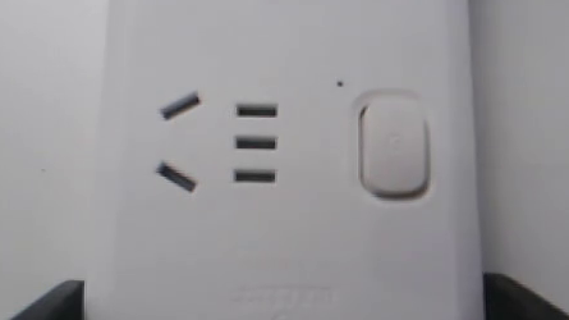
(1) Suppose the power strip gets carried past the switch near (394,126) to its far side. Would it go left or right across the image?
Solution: right
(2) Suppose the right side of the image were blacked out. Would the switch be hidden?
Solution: yes
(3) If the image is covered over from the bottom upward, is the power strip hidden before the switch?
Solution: yes
